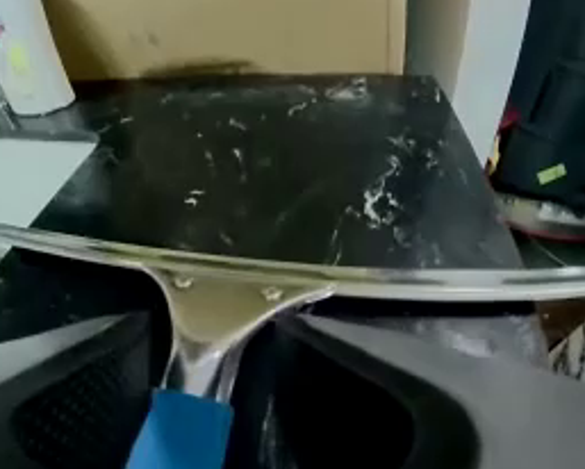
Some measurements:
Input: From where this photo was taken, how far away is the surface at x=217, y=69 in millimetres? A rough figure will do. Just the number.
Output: 312
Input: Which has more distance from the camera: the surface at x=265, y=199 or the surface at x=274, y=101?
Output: surface at x=274, y=101
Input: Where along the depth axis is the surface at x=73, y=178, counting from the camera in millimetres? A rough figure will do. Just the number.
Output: 225
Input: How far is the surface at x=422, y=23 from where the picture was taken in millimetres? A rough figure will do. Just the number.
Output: 609
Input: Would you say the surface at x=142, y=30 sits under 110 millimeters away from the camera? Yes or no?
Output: no
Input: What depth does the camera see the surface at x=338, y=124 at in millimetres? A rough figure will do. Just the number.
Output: 258
